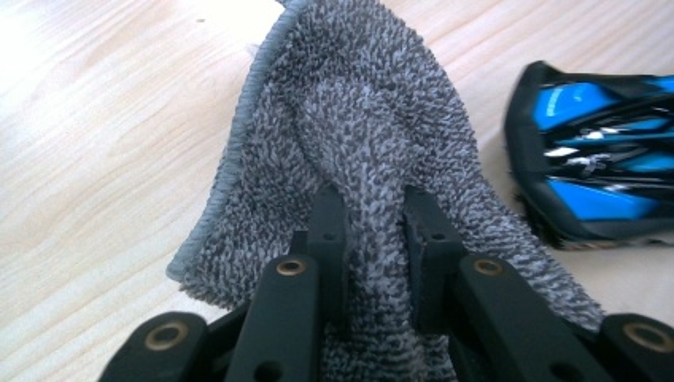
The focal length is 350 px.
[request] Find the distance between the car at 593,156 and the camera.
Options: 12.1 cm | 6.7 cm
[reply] 12.1 cm
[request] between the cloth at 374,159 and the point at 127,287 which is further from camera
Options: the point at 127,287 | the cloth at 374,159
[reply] the point at 127,287
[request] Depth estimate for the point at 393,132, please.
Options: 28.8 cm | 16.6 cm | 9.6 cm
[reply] 9.6 cm
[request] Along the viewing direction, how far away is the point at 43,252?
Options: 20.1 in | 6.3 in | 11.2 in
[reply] 6.3 in
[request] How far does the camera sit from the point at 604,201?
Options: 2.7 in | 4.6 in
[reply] 4.6 in
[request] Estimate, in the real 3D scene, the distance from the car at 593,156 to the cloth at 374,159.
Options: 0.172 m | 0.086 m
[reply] 0.086 m
